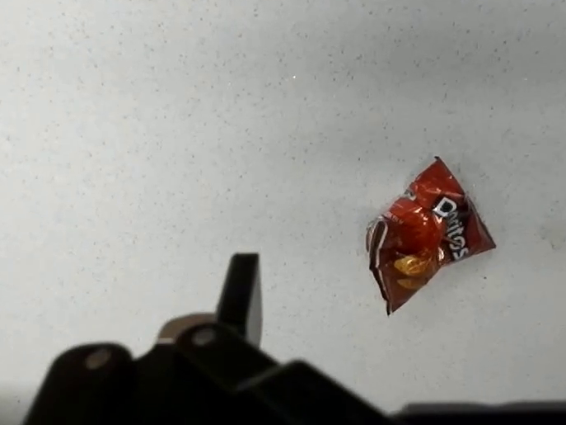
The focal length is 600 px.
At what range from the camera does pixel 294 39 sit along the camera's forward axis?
1.748 feet

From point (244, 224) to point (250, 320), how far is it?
1.628ft

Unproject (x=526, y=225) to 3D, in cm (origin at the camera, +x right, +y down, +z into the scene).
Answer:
(24.6, 1.3, 60.2)

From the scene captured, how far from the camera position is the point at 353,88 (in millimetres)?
550

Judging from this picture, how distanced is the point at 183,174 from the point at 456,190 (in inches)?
10.45

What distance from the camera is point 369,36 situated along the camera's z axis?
0.53 m

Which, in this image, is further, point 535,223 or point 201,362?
point 535,223

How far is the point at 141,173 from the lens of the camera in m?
0.61

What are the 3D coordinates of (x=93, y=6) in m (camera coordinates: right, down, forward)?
(-0.165, -0.180, 0.535)

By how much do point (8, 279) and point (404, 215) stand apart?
44.7 centimetres

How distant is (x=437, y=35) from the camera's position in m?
0.52

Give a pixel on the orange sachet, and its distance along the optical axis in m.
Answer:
(431, 233), 0.577 m

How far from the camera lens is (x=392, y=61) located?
1.751 ft

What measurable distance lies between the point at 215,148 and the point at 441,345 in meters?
0.34

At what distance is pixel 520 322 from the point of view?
663 millimetres

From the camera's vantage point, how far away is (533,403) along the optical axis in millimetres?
716

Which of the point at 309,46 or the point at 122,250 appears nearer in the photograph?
the point at 309,46

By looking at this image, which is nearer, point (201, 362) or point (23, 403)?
point (201, 362)
